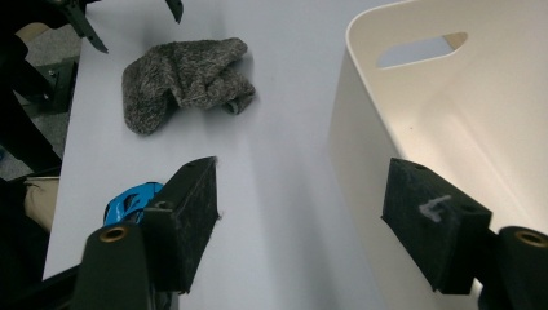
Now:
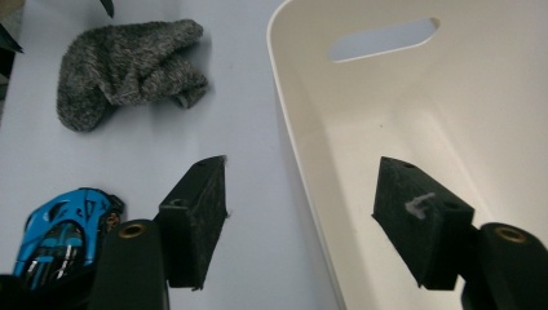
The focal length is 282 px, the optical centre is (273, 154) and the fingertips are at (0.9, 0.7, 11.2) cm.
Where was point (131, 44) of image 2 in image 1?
[195, 57]
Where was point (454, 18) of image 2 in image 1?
[479, 31]
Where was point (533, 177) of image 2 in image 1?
out of view
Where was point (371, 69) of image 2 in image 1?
[408, 76]
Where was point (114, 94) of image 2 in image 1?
[184, 98]
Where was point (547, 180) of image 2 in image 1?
out of view
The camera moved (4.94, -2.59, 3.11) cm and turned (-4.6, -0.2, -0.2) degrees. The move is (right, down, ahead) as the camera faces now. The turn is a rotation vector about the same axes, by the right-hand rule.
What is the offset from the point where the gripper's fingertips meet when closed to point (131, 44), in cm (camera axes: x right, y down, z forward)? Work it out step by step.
Match in image 1: (195, 57)
Lens distortion: small
Corrected for the turn = (195, 57) rotated by (4.6, 0.2, 0.2) degrees = (194, 31)
Parallax in x = 194 - 131 = 63 px
Pixels from centre = 194 - 273 = -79 px
Depth = (focal length × move right - pixels from centre × move ahead) / parallax = (282 × 4.94 - (-79) × 3.11) / 63 = (1393.08 - (-245.69)) / 63 = 1638.77 / 63 = 26.0 cm
Right of the camera ≈ -13.3 cm
Down from the camera ≈ -10.3 cm
Offset = (right, down, depth) - fingertips = (-13.3, -10.3, 26.0) - (0.9, 0.7, 11.2) = (-14.2, -11.0, 14.8) cm
Between the fingers? no
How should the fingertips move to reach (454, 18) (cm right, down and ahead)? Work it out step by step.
Match in image 1: (479, 31)
Lens distortion: small
Corrected for the turn = (479, 31) rotated by (4.6, 0.2, 0.2) degrees = (489, 3)
Parallax in x = 489 - 454 = 35 px
Pixels from centre = 489 - 273 = 216 px
Depth = (focal length × move right - pixels from centre × move ahead) / parallax = (282 × 4.94 - 216 × 3.11) / 35 = (1393.08 - 671.76) / 35 = 721.32 / 35 = 20.6 cm
Right of the camera ≈ 13.4 cm
Down from the camera ≈ -10.0 cm
Offset = (right, down, depth) - fingertips = (13.4, -10.0, 20.6) - (0.9, 0.7, 11.2) = (12.5, -10.7, 9.4) cm
Between the fingers? no
